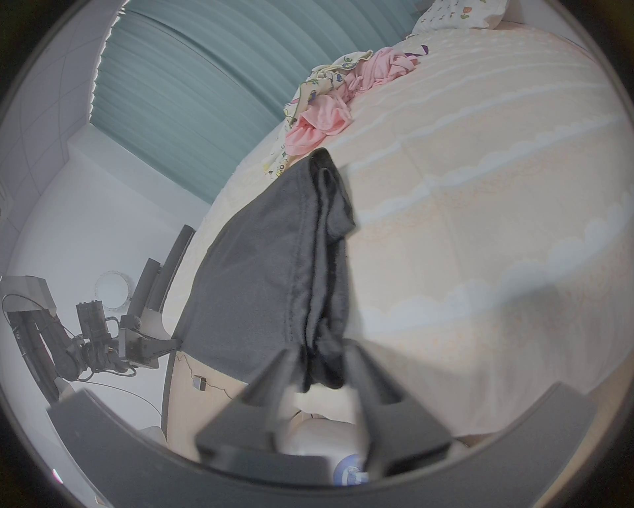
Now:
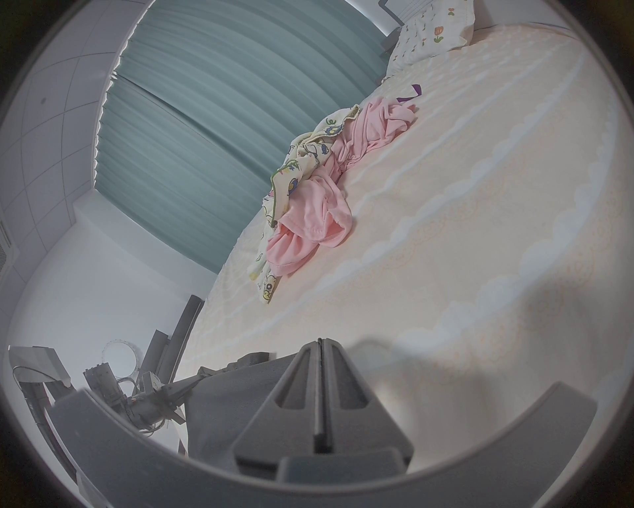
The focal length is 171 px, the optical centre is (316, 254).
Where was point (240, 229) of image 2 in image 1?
[239, 160]
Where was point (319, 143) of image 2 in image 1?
[335, 72]
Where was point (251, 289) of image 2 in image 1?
[260, 182]
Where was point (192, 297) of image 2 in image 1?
[185, 226]
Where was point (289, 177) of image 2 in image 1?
[311, 88]
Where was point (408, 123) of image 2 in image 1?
[407, 70]
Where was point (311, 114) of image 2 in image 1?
[329, 54]
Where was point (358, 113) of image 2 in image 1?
[371, 56]
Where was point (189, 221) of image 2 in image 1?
[188, 150]
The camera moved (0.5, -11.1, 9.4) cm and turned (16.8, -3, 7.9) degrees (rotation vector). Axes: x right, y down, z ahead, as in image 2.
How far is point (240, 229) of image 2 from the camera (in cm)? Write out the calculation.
Match in image 1: (239, 160)
Lens distortion: too large to triangulate
Depth by eye ≈ 186.0 cm
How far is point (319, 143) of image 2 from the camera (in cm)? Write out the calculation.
Match in image 1: (335, 72)
Lens distortion: too large to triangulate
Depth by eye ≈ 27.4 cm
